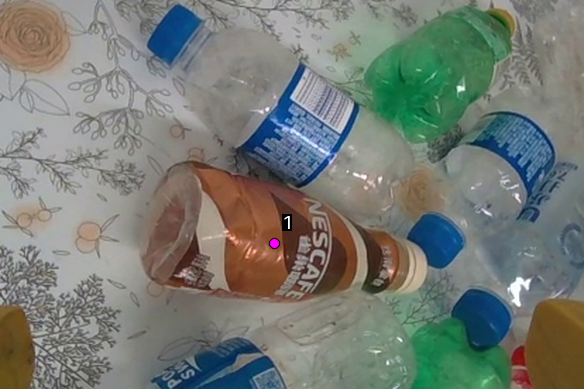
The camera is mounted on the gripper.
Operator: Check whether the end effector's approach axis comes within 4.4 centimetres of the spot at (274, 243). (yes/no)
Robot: No.
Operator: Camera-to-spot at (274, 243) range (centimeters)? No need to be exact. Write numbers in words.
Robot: Twenty-five centimetres.
